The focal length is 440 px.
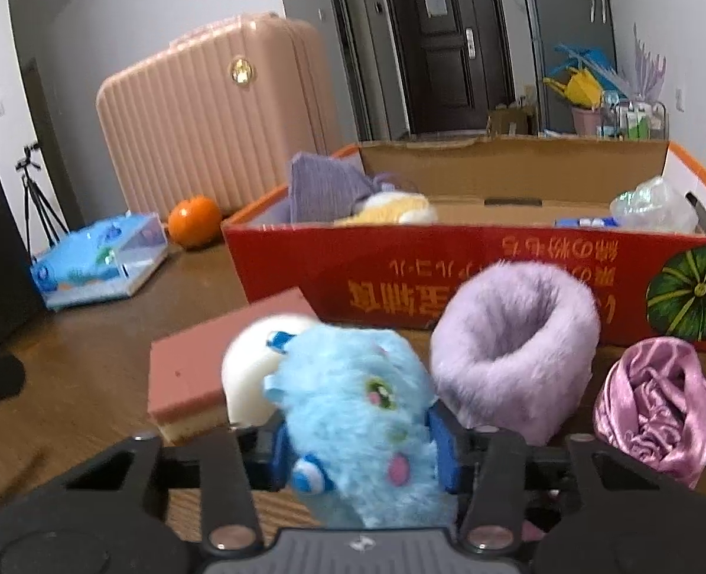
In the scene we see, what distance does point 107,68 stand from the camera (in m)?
2.847

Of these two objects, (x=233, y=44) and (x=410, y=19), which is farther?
(x=410, y=19)

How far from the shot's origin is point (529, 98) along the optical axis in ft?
12.532

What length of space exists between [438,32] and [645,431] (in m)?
4.719

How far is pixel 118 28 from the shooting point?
2631 mm

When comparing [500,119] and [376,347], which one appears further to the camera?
[500,119]

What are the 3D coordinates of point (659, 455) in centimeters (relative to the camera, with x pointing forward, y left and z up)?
(10.5, -9.5, -5.2)

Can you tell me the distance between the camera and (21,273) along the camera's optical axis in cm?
40.3

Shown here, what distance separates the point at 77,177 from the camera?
358.1cm

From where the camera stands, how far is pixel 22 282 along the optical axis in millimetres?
405

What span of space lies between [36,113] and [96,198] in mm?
1235

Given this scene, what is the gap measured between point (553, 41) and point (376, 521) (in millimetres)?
2952

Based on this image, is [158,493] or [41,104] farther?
[41,104]

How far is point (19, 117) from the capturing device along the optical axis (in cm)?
195.9

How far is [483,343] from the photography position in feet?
0.550

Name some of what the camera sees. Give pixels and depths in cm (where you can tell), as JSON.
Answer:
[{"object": "fluffy blue plush toy", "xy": [363, 410], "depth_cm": 10.7}, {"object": "pink satin scrunchie", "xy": [658, 410], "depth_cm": 11.7}, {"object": "pink block sponge", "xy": [198, 369], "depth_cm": 21.3}, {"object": "lilac fur scrunchie", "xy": [516, 351]}, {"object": "white round sponge", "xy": [250, 375], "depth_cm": 16.5}, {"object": "red cardboard box", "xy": [461, 247], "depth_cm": 21.5}]

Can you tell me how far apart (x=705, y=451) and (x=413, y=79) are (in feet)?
15.710

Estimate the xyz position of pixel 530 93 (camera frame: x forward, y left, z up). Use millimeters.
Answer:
(3853, -1763, 1961)
